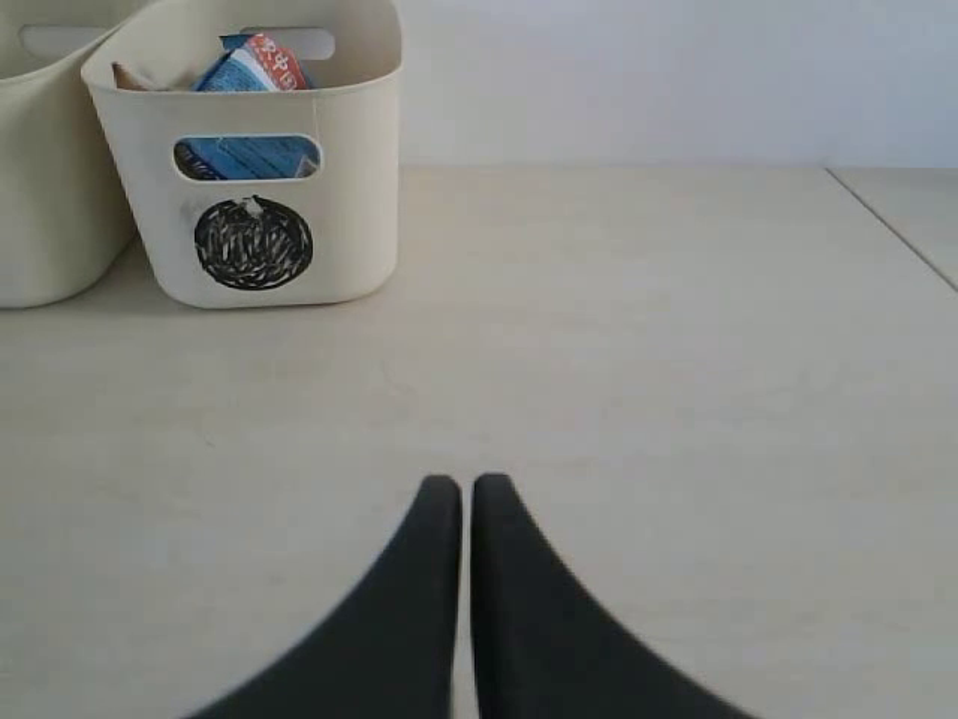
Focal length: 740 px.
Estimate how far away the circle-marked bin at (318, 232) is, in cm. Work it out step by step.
Physical size ≈ 15.6 cm
Edges: (114, 154), (397, 154)
Apparent size = 397 − 114 = 283 px
Depth = focal length × physical size ÷ apparent size = 740 × 15.6 ÷ 283 = 40.8 cm
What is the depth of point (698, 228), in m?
0.575
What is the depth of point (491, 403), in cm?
40.3
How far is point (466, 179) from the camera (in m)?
0.648
